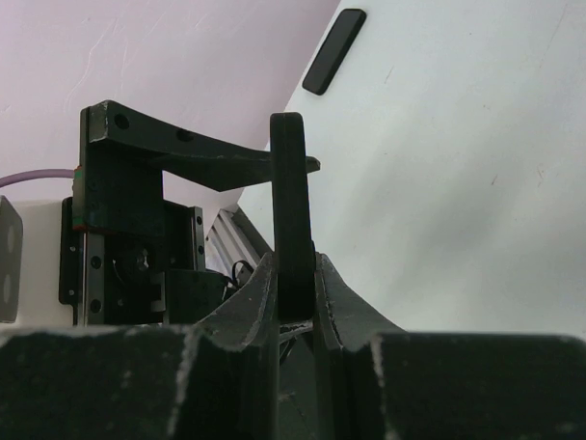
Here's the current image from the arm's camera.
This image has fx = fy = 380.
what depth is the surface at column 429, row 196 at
Looks like 40.0 cm.
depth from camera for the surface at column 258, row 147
It's roughly 80.4 cm from the lens.
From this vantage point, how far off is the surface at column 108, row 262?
It's 19.2 cm away.
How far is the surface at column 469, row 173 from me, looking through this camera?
The depth is 36.8 cm.
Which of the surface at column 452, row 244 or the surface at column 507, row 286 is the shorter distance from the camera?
I'd say the surface at column 507, row 286.
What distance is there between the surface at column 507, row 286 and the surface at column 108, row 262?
Just about 29.8 cm.
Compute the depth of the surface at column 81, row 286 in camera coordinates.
I'd say 17.5 cm.
